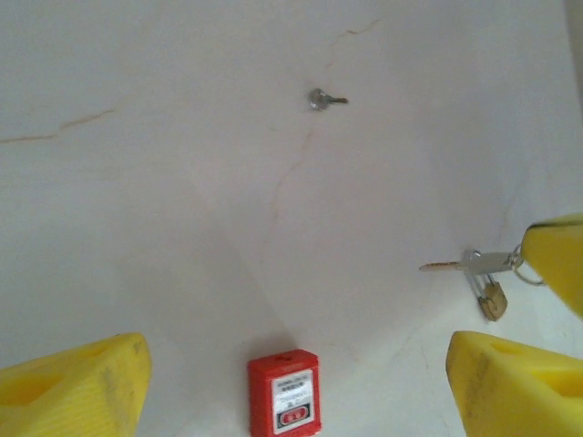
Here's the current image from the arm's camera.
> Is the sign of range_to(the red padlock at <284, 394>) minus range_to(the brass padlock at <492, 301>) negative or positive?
negative
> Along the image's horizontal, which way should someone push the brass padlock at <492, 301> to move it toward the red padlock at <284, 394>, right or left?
left
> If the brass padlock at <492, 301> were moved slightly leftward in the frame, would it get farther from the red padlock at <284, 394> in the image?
no
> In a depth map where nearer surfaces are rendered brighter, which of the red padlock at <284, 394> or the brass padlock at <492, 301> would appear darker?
the brass padlock
